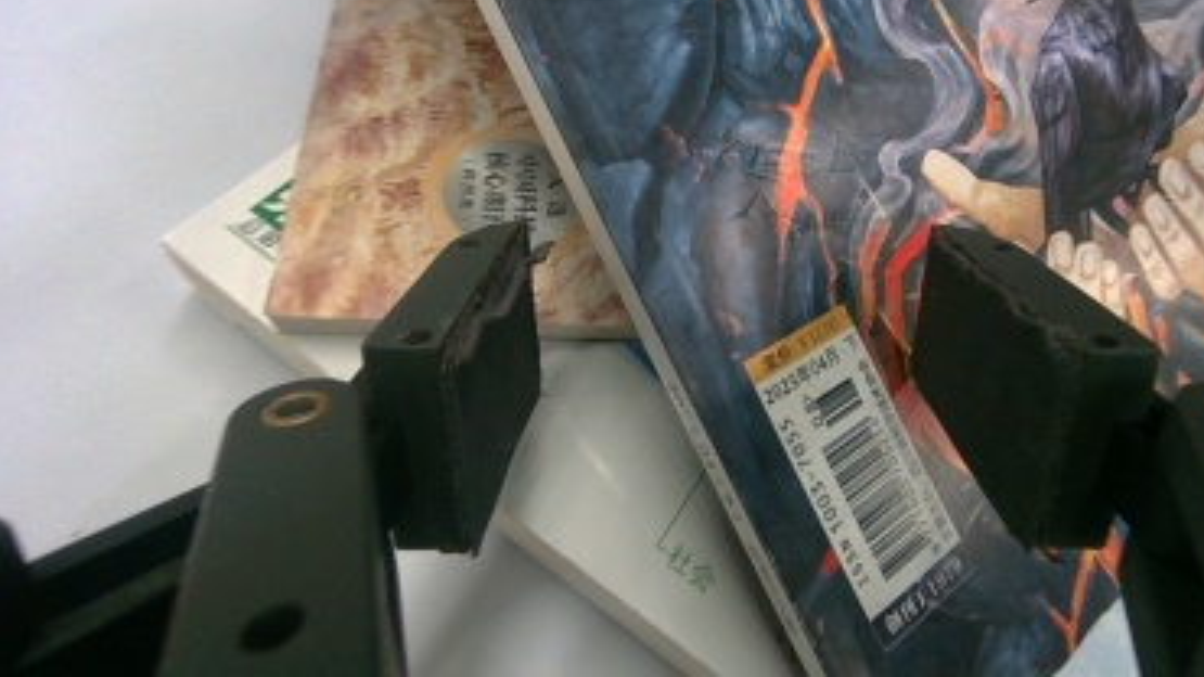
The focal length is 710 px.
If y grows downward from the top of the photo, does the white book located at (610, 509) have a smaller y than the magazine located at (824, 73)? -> No
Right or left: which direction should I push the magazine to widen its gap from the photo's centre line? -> Right
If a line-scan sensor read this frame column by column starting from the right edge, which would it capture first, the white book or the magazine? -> The magazine
